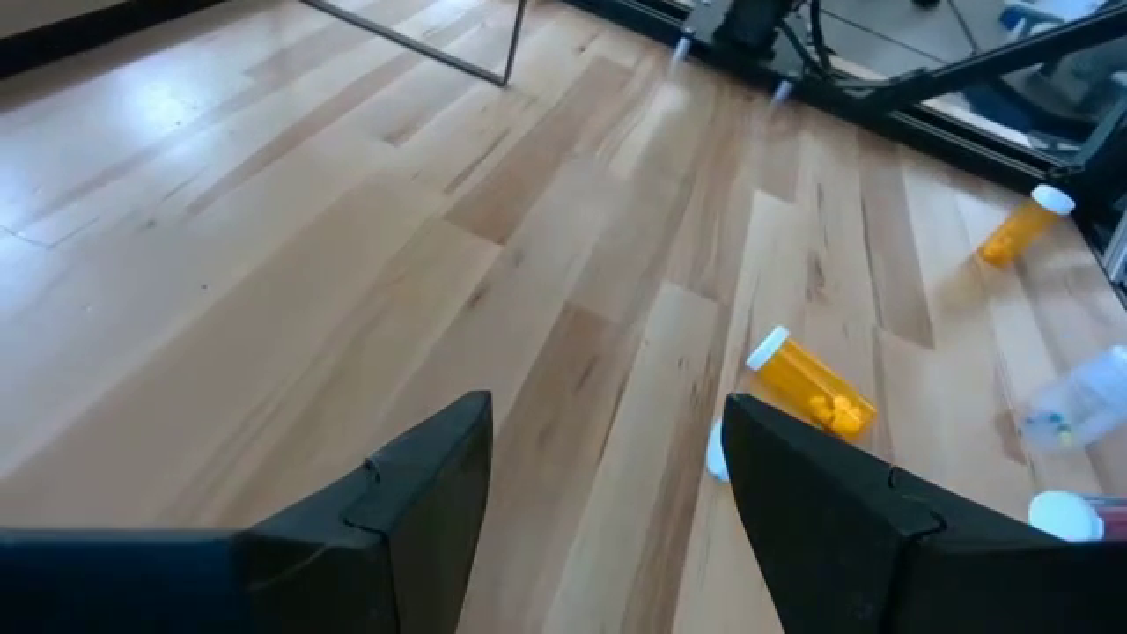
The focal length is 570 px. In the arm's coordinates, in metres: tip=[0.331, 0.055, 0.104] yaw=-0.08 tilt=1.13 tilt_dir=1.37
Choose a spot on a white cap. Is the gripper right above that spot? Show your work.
White cap: pixel (1062, 513)
Where the gripper would land: (507, 616)
Error right in the image ≈ 0.256 m
Error up in the image ≈ 0.058 m
Image right, in the arm's axes = (cos(yaw), sin(yaw)) = (cos(-0.08), sin(-0.08)) = (0.997, -0.080)
Image up, in the arm's axes = (-sin(yaw), cos(yaw)) = (0.080, 0.997)
Move = error right × image right + error up × image up = 0.256 × (0.997, -0.080) + 0.058 × (0.080, 0.997) = (0.260, 0.037) m
Goal = tip + move = (0.331, 0.055) + (0.260, 0.037) = (0.591, 0.092) m
Distance to move = √(0.260² + 0.037²) = 0.263 m
Lined up (within 0.02 m)? 0.263 ≥ 0.02, so no
